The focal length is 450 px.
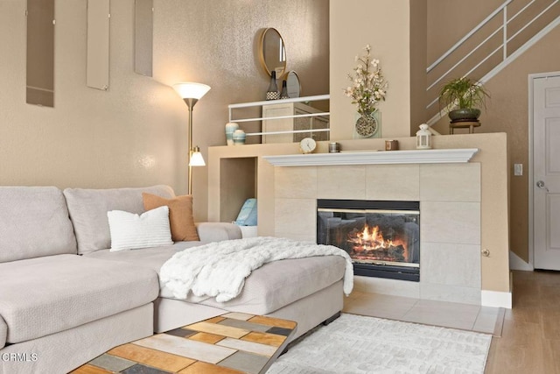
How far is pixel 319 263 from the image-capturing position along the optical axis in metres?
2.79

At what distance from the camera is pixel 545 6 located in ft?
18.1

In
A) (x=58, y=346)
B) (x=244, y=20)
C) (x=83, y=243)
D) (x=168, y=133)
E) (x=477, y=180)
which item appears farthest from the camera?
(x=244, y=20)

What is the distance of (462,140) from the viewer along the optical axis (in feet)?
12.1

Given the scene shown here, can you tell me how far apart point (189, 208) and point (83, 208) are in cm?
80

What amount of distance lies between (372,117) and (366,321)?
6.23ft

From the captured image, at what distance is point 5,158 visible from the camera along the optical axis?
3027mm

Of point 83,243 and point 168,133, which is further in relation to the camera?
point 168,133

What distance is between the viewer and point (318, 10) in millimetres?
7375

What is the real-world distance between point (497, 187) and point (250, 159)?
9.52 feet

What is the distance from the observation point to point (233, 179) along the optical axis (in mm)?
5188

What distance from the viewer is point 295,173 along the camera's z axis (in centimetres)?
437

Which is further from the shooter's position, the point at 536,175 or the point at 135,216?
the point at 536,175

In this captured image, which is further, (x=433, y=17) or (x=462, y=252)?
(x=433, y=17)

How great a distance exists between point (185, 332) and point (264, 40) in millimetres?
4829

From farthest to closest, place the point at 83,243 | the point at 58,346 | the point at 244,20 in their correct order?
the point at 244,20 → the point at 83,243 → the point at 58,346

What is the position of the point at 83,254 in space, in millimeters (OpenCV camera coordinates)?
(-1300, 446, 2984)

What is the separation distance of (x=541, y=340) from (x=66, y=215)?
3.08 m

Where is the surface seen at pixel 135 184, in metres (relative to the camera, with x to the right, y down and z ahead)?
(-1.28, -0.02, 4.00)

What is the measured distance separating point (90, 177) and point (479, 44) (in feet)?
16.3

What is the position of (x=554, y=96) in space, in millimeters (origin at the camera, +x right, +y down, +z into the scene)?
(2985, -981, 4906)

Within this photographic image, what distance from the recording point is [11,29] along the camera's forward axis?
9.99 feet

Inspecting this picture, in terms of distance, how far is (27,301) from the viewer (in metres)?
1.79
